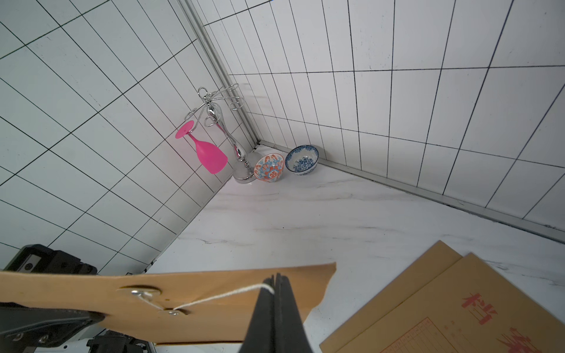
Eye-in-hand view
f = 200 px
depth of the blue bowl at x=302, y=160
(Unit: centimetres) Return JSON.
Answer:
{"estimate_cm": 72.5}
What is the true 3D distance from the orange bowl at x=268, y=168 to point x=118, y=72, in centimetres? Return JSON.
Answer:
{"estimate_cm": 53.2}
Out of point x=437, y=152 and the orange bowl at x=268, y=168, which one is the farther away? Return JSON.
Answer:
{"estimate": "orange bowl at x=268, y=168"}
Is point x=118, y=72 nearer to the camera than point x=402, y=51, or the other way round? Return JSON.
Answer:
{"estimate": "point x=402, y=51"}
